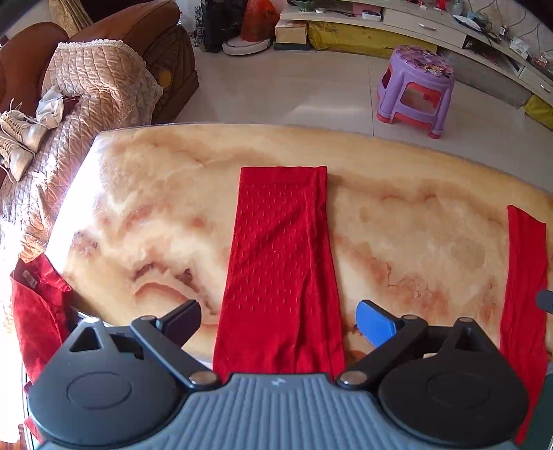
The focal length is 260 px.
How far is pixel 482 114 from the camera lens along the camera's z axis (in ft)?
3.23

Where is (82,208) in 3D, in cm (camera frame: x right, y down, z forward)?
(-31.1, -4.8, 32.3)

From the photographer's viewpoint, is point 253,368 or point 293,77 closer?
point 253,368

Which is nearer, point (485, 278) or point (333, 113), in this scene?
point (485, 278)

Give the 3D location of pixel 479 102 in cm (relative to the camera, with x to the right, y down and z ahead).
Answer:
(119.2, -80.2, 101.7)

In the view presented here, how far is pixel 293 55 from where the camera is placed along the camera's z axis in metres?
1.20

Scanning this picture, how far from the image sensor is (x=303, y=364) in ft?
0.70

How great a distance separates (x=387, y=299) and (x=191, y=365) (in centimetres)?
22.4

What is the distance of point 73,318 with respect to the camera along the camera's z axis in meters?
0.24

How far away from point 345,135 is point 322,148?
4.1cm

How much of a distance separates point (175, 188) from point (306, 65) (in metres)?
1.23

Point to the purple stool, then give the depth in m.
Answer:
[415,90], 0.816 m

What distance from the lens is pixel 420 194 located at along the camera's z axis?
0.28 meters

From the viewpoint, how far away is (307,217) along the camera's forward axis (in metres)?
0.27

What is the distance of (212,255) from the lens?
10.83 inches

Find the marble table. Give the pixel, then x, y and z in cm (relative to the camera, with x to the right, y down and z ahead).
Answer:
(138, 215), at (-18.2, -3.0, 30.4)

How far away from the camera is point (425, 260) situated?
0.828 feet

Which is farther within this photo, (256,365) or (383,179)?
(383,179)

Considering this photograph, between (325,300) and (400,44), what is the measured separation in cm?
153.1
